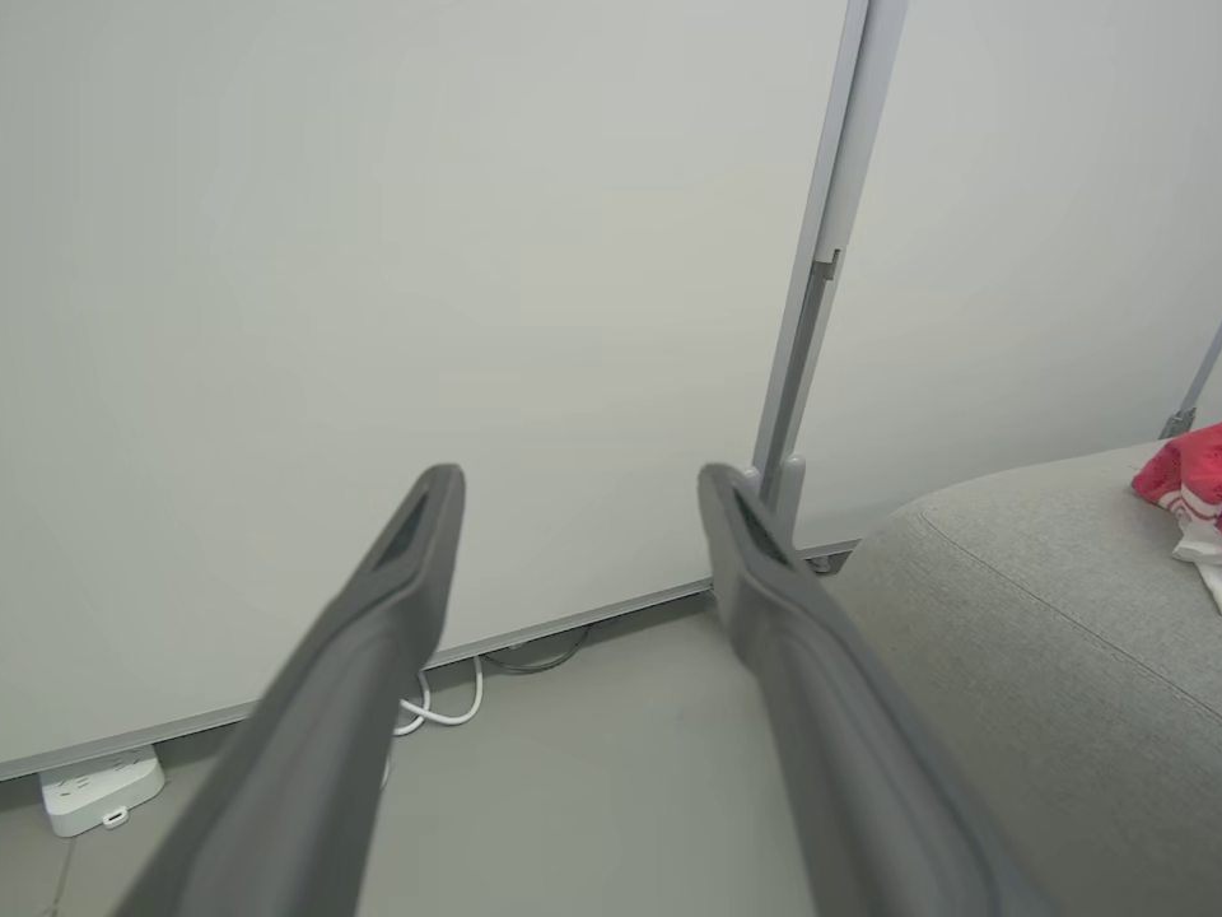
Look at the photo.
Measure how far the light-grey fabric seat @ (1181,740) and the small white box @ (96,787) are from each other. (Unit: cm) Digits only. 83.5
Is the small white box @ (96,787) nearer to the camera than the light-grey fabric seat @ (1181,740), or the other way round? light-grey fabric seat
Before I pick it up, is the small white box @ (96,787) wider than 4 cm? yes
